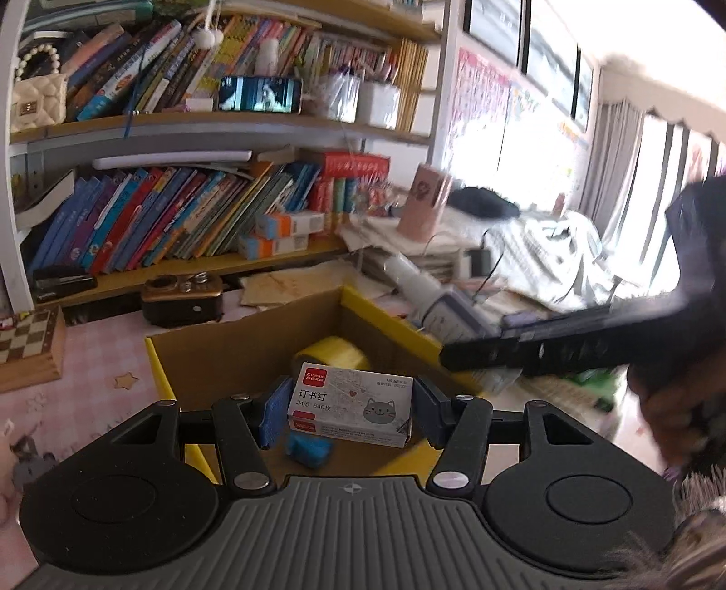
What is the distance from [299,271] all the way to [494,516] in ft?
2.237

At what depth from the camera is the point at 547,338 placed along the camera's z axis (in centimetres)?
12.6

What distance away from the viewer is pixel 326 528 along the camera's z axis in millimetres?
48

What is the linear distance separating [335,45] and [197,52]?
30.9 cm

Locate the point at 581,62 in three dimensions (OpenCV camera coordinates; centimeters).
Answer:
(188.8, -195.8, 175.0)

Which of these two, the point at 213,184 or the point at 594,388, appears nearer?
the point at 594,388

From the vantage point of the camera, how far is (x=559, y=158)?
2.063m

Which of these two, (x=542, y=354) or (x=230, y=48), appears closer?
(x=542, y=354)

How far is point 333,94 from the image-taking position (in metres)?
0.565

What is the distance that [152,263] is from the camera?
58.5 centimetres

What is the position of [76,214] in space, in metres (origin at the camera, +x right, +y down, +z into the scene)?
(-0.490, -0.155, 0.442)

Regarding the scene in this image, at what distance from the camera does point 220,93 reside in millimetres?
496

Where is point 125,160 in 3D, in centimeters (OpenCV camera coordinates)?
(-37.5, -23.5, 43.8)

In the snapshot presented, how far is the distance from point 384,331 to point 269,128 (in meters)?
0.538

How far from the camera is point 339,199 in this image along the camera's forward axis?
80.7cm

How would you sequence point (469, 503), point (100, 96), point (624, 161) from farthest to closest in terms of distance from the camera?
point (624, 161), point (100, 96), point (469, 503)

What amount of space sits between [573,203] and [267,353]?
334.5cm

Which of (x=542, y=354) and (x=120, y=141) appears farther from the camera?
(x=120, y=141)

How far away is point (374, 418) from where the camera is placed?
0.131 m

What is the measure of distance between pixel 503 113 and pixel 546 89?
61.5 cm

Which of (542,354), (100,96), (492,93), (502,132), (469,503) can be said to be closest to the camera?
(469,503)

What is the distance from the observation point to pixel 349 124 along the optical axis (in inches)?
24.70

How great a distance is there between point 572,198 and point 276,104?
3092mm
